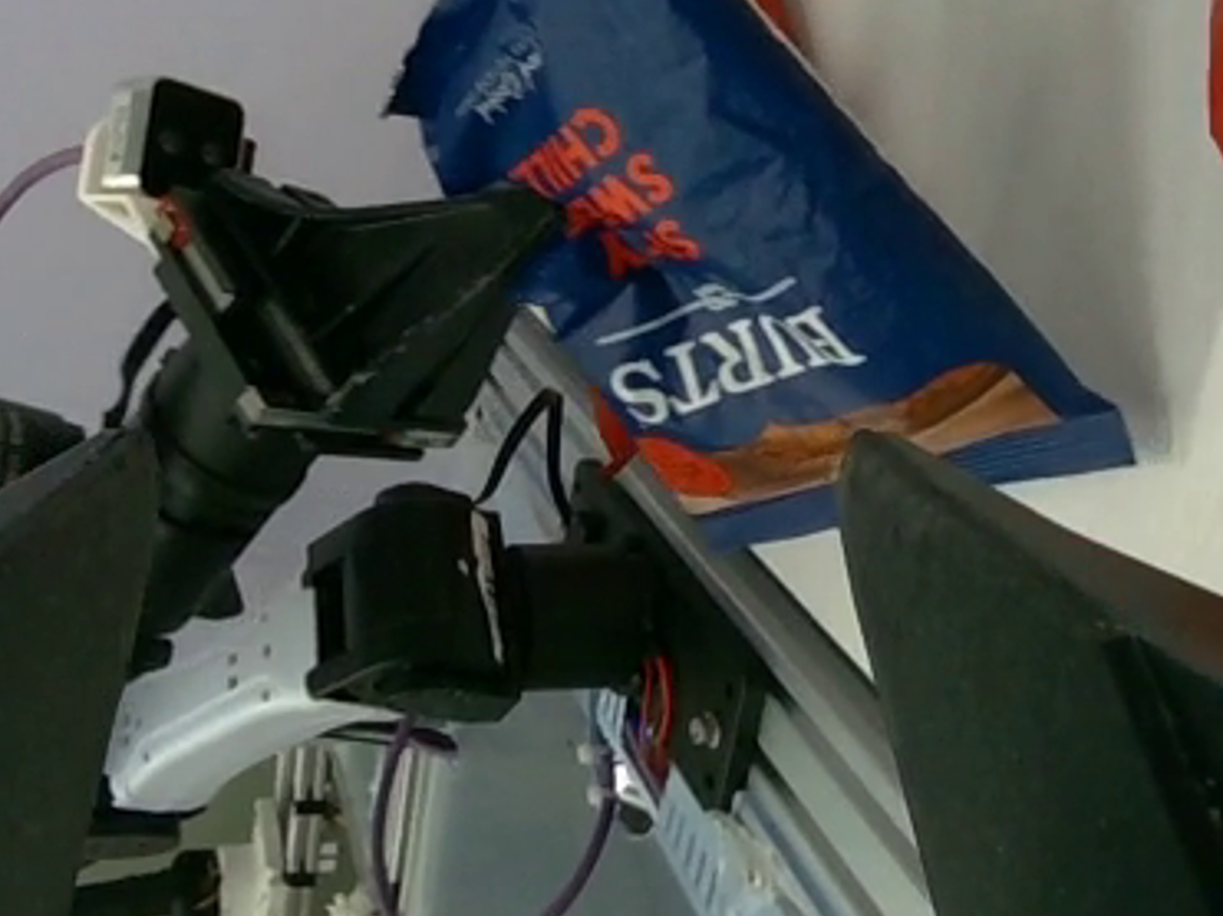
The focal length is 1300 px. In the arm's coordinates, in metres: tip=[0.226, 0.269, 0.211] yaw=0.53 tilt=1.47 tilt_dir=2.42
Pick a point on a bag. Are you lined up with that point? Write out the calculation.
Bag: at (753, 288)
Spot straight below the gripper: right of the picture
Offset right in the picture ≈ -0.119 m
Offset up in the picture ≈ 0.076 m
Picture right, in the arm's axes = (cos(yaw), sin(yaw)) = (cos(0.53), sin(0.53)) = (0.863, 0.506)
Picture up, in the arm's axes = (-sin(yaw), cos(yaw)) = (-0.506, 0.863)
Move = offset right · picture right + offset up · picture up = -0.119 · (0.863, 0.506) + 0.076 · (-0.506, 0.863) = (-0.141, 0.005) m
Goal = tip + move = (0.226, 0.269) + (-0.141, 0.005) = (0.085, 0.274) m
Length of the move = √((-0.141)² + 0.005²) = 0.141 m
Lined up (within 0.02 m)? 0.141 ≥ 0.02, so no
